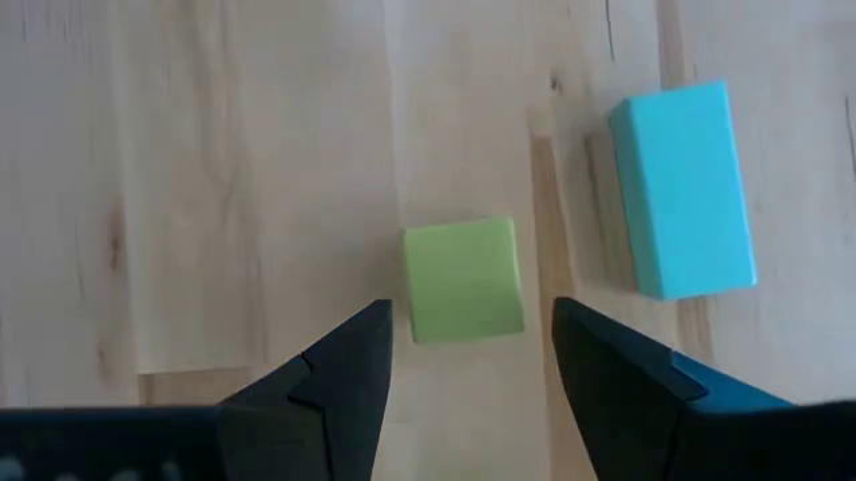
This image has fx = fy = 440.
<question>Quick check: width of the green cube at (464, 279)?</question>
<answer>30 millimetres</answer>
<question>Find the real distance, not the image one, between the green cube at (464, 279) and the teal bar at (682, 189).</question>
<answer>72 millimetres</answer>
